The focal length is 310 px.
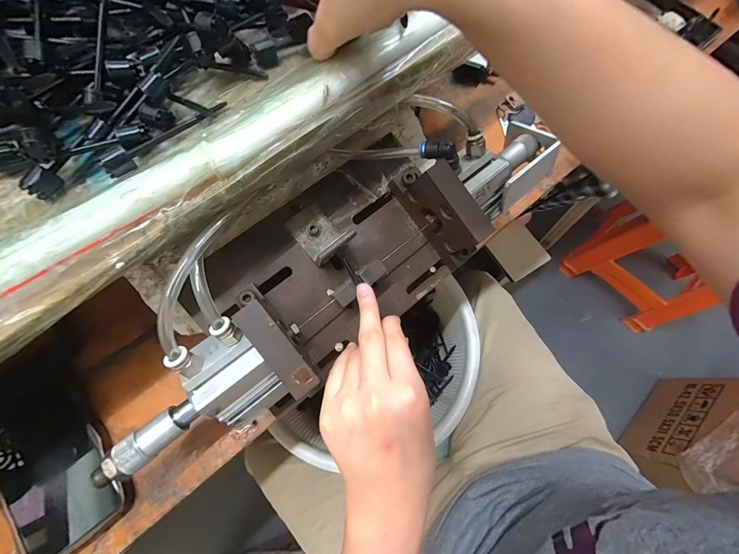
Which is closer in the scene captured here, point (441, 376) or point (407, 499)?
point (407, 499)

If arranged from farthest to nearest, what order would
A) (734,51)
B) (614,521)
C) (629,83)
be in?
(734,51)
(614,521)
(629,83)

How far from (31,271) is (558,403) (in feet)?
1.704

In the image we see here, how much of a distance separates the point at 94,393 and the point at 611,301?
4.258 ft

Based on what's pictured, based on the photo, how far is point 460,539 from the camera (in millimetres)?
316

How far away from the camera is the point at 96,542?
0.249 meters

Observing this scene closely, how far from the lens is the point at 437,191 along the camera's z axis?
0.241m

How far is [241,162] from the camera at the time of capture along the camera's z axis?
196 millimetres

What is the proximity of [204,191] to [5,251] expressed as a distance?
103 mm

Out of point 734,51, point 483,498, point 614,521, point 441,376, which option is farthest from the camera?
point 734,51

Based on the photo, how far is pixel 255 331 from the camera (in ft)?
0.659

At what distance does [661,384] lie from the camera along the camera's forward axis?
0.952m

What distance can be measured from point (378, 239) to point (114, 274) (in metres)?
0.199

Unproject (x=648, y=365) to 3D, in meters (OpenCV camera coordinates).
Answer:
(0.905, 0.288, 1.008)

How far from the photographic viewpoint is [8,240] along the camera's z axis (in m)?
0.169

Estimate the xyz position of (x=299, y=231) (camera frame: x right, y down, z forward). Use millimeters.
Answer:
(-62, -41, 276)

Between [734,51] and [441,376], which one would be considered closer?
[441,376]

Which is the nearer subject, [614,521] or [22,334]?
[22,334]

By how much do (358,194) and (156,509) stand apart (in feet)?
1.056

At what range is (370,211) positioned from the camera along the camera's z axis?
300mm

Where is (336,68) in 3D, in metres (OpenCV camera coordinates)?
(-0.023, -0.143, 0.213)

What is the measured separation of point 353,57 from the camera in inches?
8.52

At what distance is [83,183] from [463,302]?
47.0 cm
